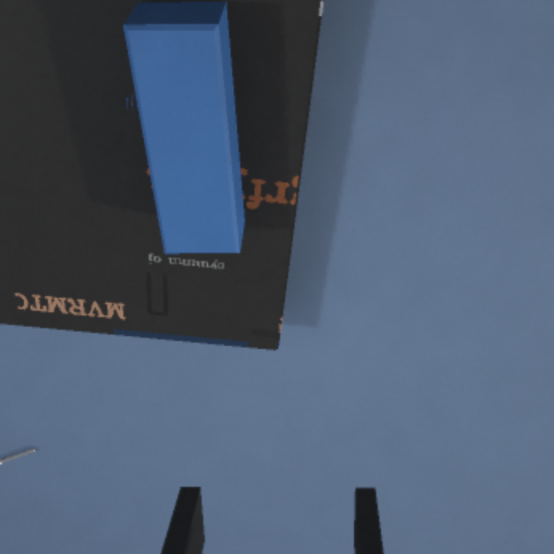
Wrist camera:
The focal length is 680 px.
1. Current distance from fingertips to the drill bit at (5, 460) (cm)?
31.8 cm
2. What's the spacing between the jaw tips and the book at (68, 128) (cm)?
16.9 cm
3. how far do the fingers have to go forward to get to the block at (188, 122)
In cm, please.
11.0 cm
